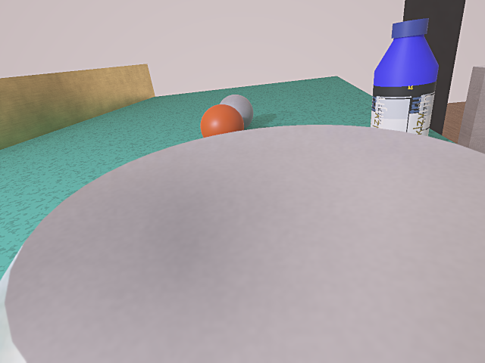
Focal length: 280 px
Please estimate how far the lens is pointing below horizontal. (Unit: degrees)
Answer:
24 degrees.
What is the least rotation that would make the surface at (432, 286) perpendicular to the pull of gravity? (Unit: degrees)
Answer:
0 degrees.
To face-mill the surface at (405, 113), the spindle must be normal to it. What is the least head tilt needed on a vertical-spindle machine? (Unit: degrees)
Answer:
90 degrees.
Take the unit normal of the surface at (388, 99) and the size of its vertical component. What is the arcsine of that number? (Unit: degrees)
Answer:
0 degrees.
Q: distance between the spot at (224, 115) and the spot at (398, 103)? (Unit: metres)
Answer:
0.216m.
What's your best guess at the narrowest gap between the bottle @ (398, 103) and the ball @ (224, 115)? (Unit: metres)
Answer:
0.175m.
